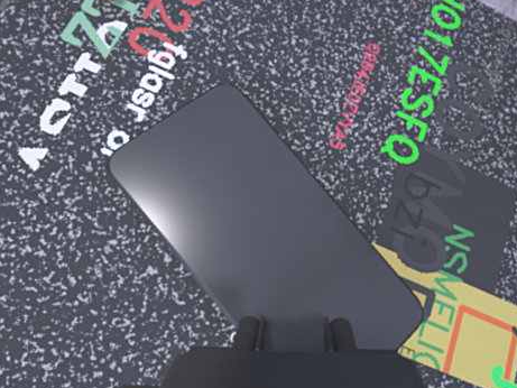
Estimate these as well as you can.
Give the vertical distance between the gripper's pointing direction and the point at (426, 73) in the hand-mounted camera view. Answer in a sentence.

That's 4.5 inches up, gripper frame.

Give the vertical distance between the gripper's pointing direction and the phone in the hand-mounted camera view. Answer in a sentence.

That's 1.5 inches up, gripper frame.

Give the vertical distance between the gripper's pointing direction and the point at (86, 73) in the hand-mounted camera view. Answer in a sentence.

That's 4.3 inches up, gripper frame.

